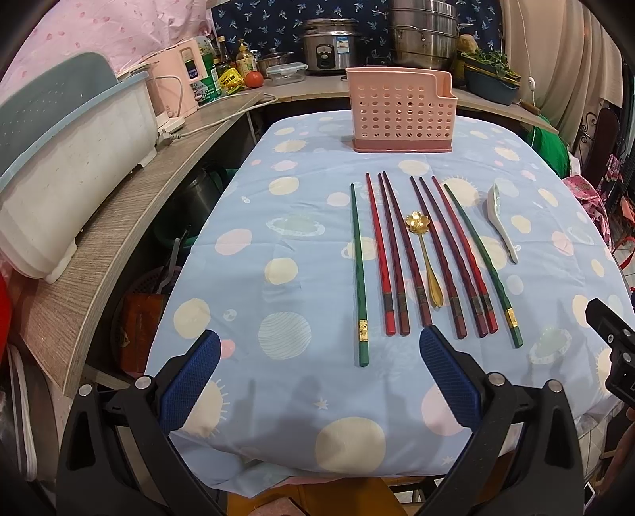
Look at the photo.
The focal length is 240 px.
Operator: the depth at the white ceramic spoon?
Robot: Approximately 24.5 centimetres.
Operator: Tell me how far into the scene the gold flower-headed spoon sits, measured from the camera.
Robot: I'd say 23.8 centimetres.
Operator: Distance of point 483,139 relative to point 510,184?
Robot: I get 19.0 centimetres.
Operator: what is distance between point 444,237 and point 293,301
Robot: ~18.1 centimetres
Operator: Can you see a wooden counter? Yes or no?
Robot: Yes
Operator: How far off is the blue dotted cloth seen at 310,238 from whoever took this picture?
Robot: I'd say 27.5 centimetres.
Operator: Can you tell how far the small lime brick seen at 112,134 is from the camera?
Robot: This image doesn't seem to have a small lime brick in it.
